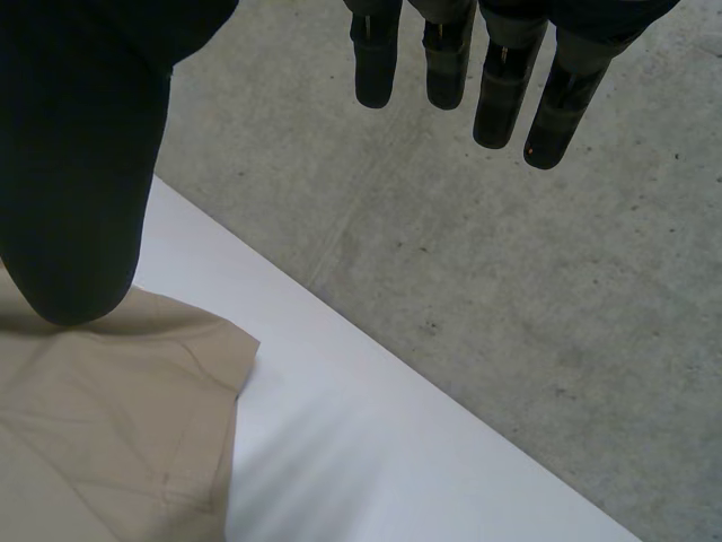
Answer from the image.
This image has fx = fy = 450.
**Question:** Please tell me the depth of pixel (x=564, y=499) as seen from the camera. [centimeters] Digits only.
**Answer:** 60

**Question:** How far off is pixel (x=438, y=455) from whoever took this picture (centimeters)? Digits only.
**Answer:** 53

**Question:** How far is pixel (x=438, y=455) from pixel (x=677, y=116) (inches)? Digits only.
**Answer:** 20

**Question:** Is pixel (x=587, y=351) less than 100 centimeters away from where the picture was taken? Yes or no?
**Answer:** Yes

